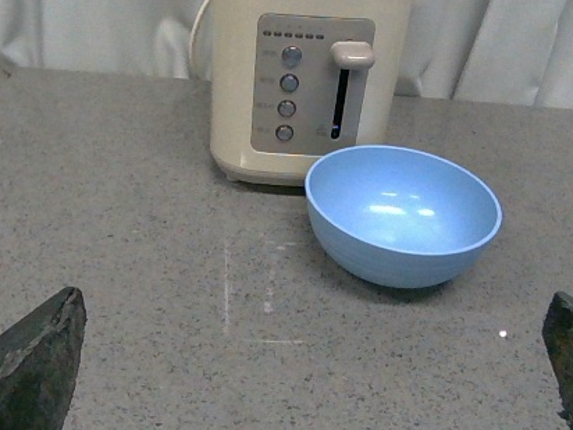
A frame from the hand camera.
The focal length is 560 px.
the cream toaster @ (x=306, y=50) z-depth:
0.41 m
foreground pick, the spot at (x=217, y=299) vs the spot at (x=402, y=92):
the spot at (x=217, y=299)
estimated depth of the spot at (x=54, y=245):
0.40 m
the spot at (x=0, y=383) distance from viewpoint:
0.07 m
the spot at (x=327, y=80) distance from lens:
0.42 m
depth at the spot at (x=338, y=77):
0.42 m
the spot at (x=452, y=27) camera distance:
0.67 m
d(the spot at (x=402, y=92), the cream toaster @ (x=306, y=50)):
0.33 m
